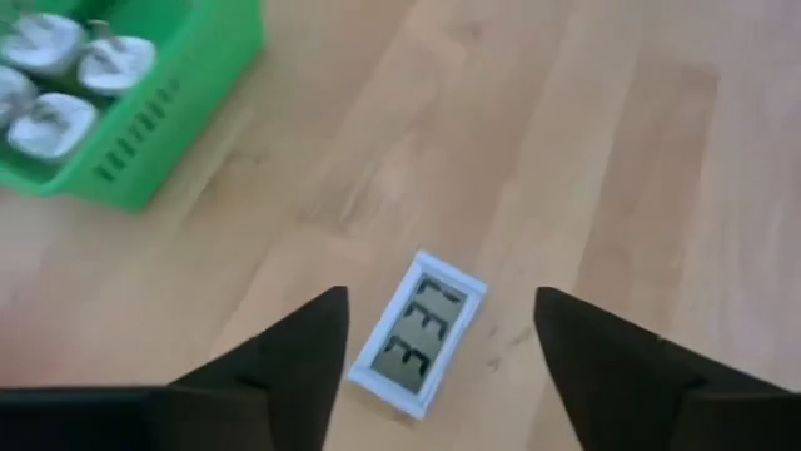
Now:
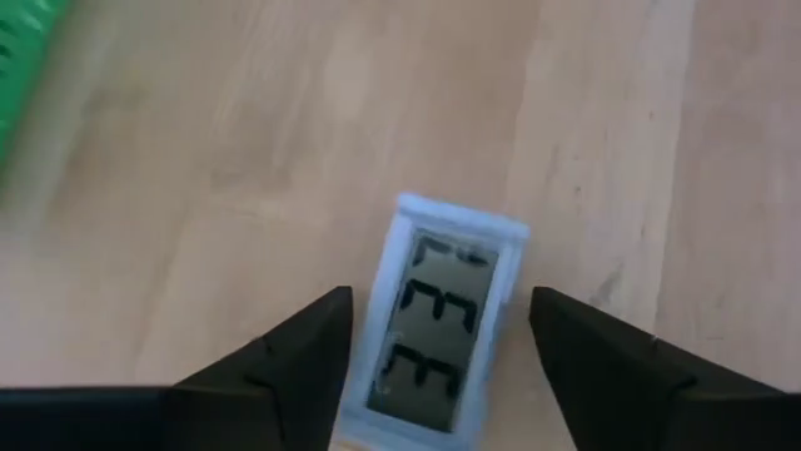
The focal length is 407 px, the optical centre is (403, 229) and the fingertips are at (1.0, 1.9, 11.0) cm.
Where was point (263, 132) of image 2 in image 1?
[339, 194]
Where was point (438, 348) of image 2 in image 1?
[420, 344]
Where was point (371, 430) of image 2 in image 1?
[370, 380]
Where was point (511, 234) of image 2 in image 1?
[476, 288]
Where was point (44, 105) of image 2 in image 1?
[197, 152]
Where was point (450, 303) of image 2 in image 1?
[433, 320]
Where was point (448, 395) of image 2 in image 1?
[420, 372]
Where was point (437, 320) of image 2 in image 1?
[423, 328]
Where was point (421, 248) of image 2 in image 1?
[423, 285]
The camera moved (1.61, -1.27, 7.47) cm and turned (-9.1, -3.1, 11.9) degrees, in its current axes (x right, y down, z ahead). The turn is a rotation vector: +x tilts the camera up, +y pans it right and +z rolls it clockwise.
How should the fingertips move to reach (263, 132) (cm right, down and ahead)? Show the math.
In image 1: (339, 194)
Lens distortion: small
Corrected for the turn = (339, 194) rotated by (9.1, 3.1, -11.9) degrees = (347, 140)
Disparity in x = 347 - 263 = 84 px
Pixels from centre = 347 - 403 = -56 px
Depth = (focal length · move right - pixels from centre · move ahead) / disparity = (407 · 1.61 - (-56) · 7.47) / 84 = (655.27 - (-418.32)) / 84 = 1073.59 / 84 = 12.8 cm
Right of the camera = (x - centre x) · depth / focal length = (263 - 403) · 12.8 / 407 = -4.4 cm
Down from the camera = (y - centre y) · depth / focal length = (132 - 229) · 12.8 / 407 = -3.1 cm
Offset = (right, down, depth) - fingertips = (-4.4, -3.1, 12.8) - (1.0, 1.9, 11.0) = (-5.4, -5.0, 1.8) cm
Would closing now pinch that exact spot? no
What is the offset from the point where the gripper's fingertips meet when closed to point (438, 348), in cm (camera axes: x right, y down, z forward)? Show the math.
In image 1: (420, 344)
Lens distortion: small
Corrected for the turn = (420, 344) rotated by (9.1, 3.1, -11.9) degrees = (457, 269)
Disparity in y = 269 - 348 = -79 px
Pixels from centre = 269 - 229 = 40 px
Depth = (focal length · move down - pixels from centre · move ahead) / disparity = (407 · (-1.27) - 40 · 7.47) / (-79) = (-516.89 - 298.8) / (-79) = -815.69 / (-79) = 10.3 cm
Right of the camera = (x - centre x) · depth / focal length = (438 - 403) · 10.3 / 407 = 0.9 cm
Down from the camera = (y - centre y) · depth / focal length = (348 - 229) · 10.3 / 407 = 3.0 cm
Offset = (right, down, depth) - fingertips = (0.9, 3.0, 10.3) - (1.0, 1.9, 11.0) = (-0.1, 1.1, -0.7) cm
Would closing now pinch that exact spot? yes
